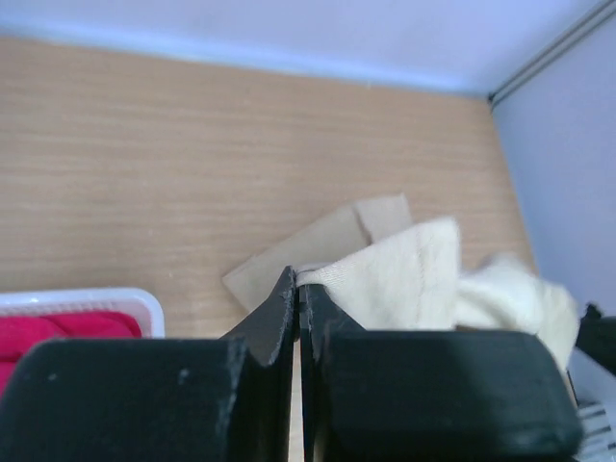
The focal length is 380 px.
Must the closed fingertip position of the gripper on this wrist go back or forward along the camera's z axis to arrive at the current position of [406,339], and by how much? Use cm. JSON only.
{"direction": "back", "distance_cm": 11.5}

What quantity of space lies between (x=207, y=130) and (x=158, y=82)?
0.402 feet

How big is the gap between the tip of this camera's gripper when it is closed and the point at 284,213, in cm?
51.5

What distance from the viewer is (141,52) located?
0.664 meters

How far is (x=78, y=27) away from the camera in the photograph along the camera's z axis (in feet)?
1.996

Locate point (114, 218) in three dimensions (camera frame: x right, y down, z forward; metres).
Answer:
(-0.291, -0.021, 0.560)

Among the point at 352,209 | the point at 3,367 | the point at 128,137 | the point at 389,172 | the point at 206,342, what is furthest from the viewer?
the point at 389,172

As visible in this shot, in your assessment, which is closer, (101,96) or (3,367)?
(3,367)

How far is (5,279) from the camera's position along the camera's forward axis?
0.488 meters

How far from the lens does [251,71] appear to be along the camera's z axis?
73.9 centimetres

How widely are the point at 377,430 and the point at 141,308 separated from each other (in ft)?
1.518

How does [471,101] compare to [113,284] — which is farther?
[471,101]

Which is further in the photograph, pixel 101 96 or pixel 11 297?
pixel 101 96

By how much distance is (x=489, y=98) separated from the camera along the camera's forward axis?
953 mm

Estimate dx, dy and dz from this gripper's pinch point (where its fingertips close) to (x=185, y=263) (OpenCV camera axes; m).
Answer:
(-0.185, 0.027, 0.424)

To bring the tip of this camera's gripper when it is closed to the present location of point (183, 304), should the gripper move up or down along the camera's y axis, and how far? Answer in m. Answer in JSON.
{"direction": "down", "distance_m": 0.087}

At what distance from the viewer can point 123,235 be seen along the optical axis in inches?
21.92

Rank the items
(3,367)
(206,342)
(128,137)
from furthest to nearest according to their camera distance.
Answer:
(128,137), (3,367), (206,342)

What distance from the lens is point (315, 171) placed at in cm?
71.0

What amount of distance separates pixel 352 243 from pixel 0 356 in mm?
515

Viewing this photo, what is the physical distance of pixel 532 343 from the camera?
1.37 inches

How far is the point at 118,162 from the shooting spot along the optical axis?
59.1 cm

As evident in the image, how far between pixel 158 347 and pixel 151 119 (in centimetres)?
68.1

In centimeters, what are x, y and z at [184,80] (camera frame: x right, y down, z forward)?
(-22.6, -27.7, 68.1)

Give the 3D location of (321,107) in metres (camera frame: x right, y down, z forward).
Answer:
(0.026, -0.256, 0.769)

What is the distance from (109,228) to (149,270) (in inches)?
3.41

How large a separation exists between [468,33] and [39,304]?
838mm
